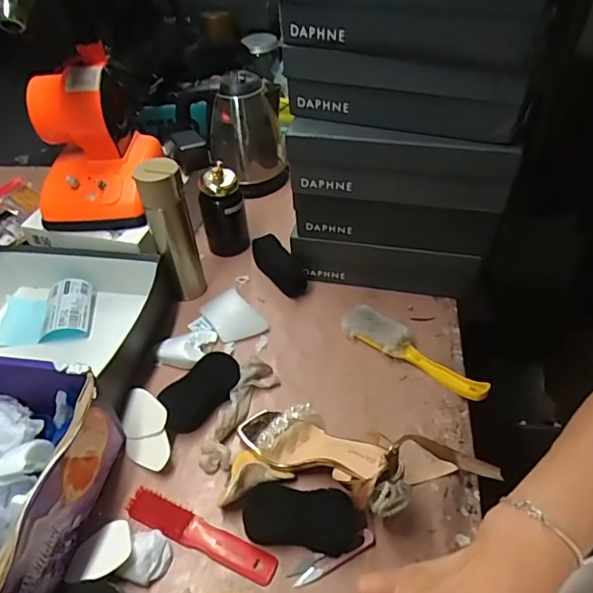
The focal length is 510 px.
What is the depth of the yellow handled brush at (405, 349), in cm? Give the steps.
Edge pixels: (345, 314), (488, 392)
Real size parallel to the image plane ~ 24.0 cm
Size in the image = sqrt((488 - 345)**2 + (392 - 314)**2) = 163 px
Distance from the camera = focal length * real size / size in the image = 510 * 24.0 / 163 = 75.1 cm
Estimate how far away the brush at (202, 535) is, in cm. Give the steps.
Edge pixels: (130, 498), (274, 575)
Real size parallel to the image plane ~ 18.8 cm
Size in the image = sqrt((274 - 130)**2 + (575 - 498)**2) = 163 px
Distance from the camera = focal length * real size / size in the image = 510 * 18.8 / 163 = 58.8 cm
